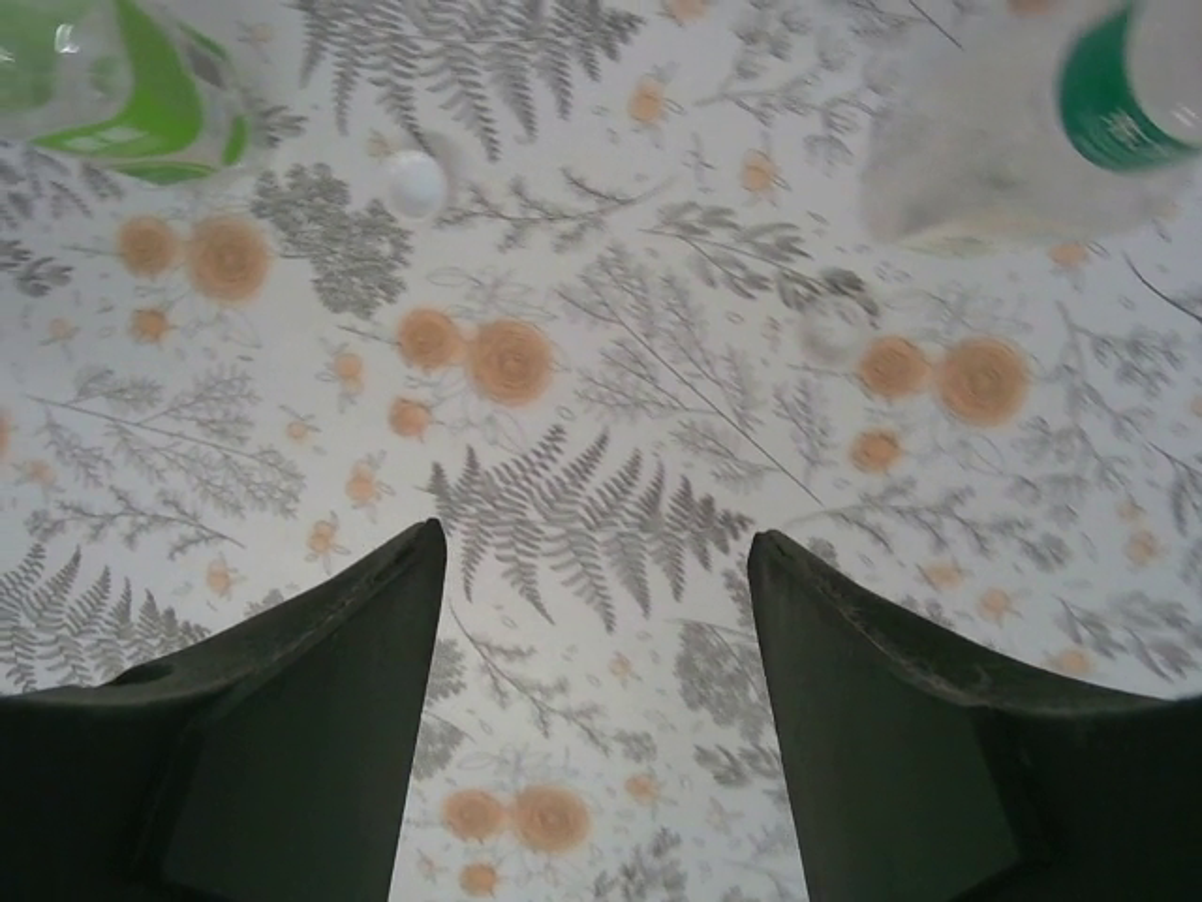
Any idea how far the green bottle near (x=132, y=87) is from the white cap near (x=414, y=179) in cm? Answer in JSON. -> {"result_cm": 11.6}
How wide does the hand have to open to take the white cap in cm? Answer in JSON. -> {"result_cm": 3.0}
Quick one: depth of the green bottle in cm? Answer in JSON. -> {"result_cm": 25.5}
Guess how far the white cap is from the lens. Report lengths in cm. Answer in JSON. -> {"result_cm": 34.2}
